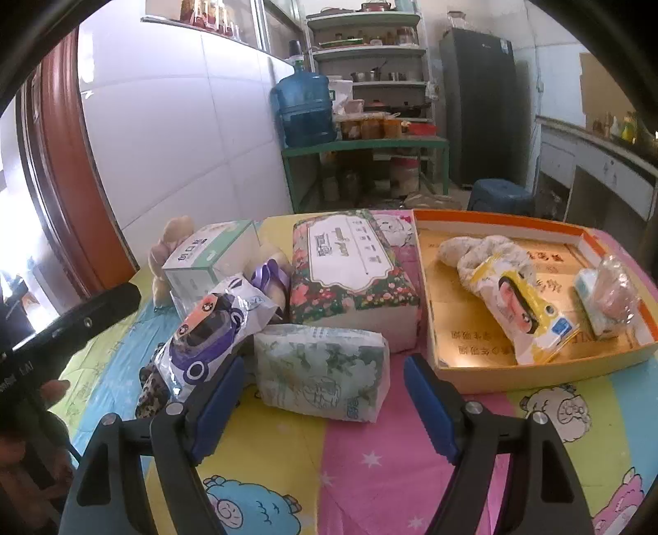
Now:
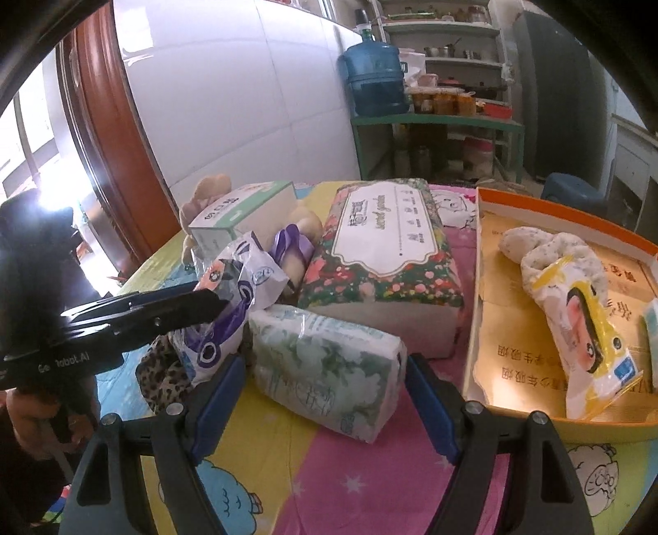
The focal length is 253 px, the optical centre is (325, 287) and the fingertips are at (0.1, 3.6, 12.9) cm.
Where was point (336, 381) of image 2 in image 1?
[341, 375]
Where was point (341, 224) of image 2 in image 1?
[311, 255]
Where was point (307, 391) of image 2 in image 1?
[313, 391]
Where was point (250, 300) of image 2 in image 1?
[240, 325]
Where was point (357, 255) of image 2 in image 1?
[333, 278]
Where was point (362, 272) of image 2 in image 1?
[341, 290]
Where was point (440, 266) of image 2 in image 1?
[397, 278]
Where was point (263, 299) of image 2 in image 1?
[254, 324]
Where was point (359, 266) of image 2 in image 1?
[338, 287]
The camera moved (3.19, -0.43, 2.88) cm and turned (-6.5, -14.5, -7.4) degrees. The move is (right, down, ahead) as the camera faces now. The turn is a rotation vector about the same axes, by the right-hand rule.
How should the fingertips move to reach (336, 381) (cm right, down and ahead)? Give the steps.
Same point in image 1: (341, 375)
Lens distortion: small
Corrected for the turn = (341, 375) rotated by (6.5, 14.5, 7.4) degrees = (396, 352)
Parallax in x = 396 − 336 = 60 px
Pixels from centre = 396 − 325 = 71 px
Depth = (focal length × move right − pixels from centre × move ahead) ÷ parallax = (253 × 3.19 − 71 × 2.88) ÷ 60 = (807.07 − 204.48) ÷ 60 = 602.59 ÷ 60 = 10.0 cm
Right of the camera ≈ 0.5 cm
Down from the camera ≈ 4.0 cm
Offset = (right, down, depth) − fingertips = (0.5, 4.0, 10.0) − (0.1, 3.6, 12.9) = (0.4, 0.4, -2.9) cm
Between the fingers? maybe
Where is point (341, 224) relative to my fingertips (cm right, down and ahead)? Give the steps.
Same point in image 1: (311, 255)
Lens distortion: small
Corrected for the turn = (311, 255) rotated by (6.5, 14.5, 7.4) degrees = (382, 227)
Parallax in x = 382 − 341 = 41 px
Pixels from centre = 382 − 325 = 57 px
Depth = (focal length × move right − pixels from centre × move ahead) ÷ parallax = (253 × 3.19 − 57 × 2.88) ÷ 41 = (807.07 − 164.16) ÷ 41 = 642.91 ÷ 41 = 15.7 cm
Right of the camera = (x − centre x) × depth ÷ focal length = (341 − 325) × 15.7 ÷ 253 = 1.0 cm
Down from the camera = (y − centre y) × depth ÷ focal length = (224 − 287) × 15.7 ÷ 253 = -3.9 cm
Offset = (right, down, depth) − fingertips = (1.0, -3.9, 15.7) − (0.1, 3.6, 12.9) = (0.9, -7.5, 2.8) cm
Between the fingers? no
